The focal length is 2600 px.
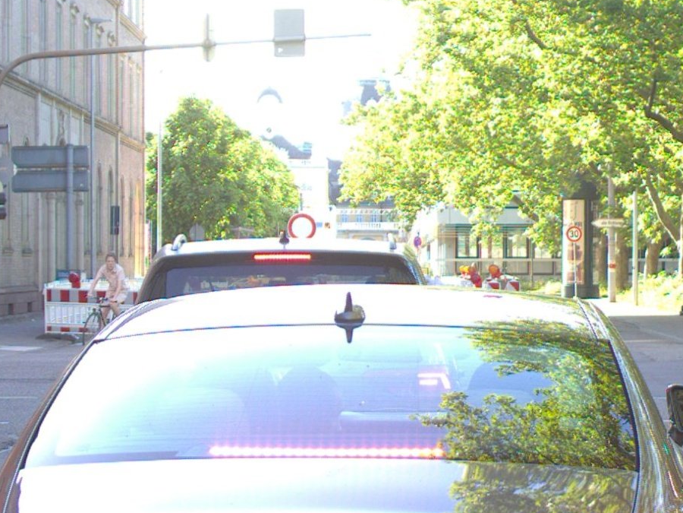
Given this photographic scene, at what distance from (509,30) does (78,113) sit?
12037 mm

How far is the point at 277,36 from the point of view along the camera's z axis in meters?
48.0

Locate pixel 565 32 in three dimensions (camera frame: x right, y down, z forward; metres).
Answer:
(6.23, -6.17, 72.17)

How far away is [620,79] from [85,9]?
15.2m

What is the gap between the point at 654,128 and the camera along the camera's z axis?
69993mm

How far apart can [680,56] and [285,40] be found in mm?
20508

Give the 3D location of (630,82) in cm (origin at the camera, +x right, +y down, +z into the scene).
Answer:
(858, -513, 7706)

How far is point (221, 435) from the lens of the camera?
5798mm

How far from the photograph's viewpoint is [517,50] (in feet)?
242

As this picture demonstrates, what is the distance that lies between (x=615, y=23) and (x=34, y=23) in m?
14.7

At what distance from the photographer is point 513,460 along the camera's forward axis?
5387mm

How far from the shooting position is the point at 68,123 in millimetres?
68781

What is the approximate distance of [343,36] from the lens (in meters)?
47.8

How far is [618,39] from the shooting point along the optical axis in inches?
2584

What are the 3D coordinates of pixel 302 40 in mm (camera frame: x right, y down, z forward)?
(-722, -3947, 48082)

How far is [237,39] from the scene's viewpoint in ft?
157
